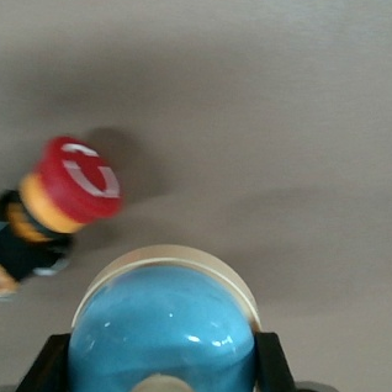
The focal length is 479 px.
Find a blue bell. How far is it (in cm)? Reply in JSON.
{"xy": [163, 376], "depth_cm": 12.5}
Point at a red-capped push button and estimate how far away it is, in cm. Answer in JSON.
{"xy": [31, 222], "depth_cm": 18.8}
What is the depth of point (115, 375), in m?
0.129
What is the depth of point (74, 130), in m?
0.204
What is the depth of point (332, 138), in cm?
20.0
